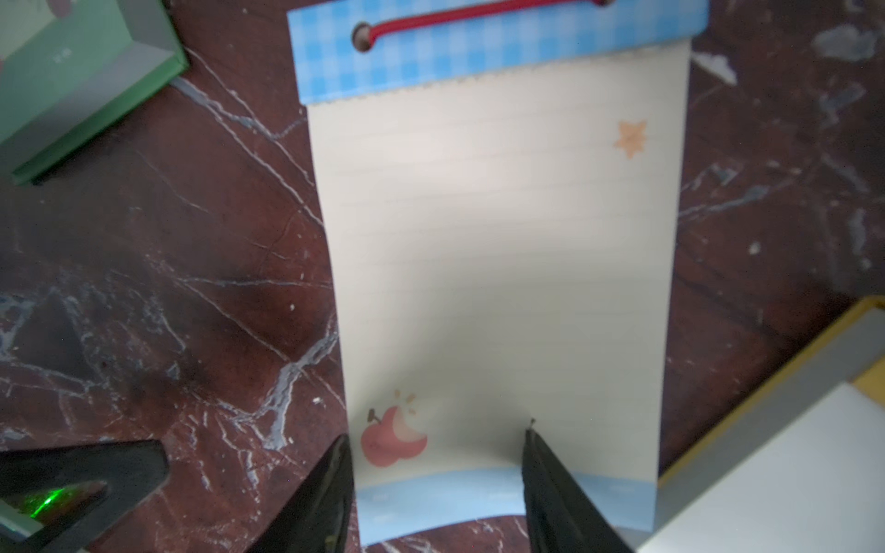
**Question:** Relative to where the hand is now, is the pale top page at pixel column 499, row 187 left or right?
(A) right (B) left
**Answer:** A

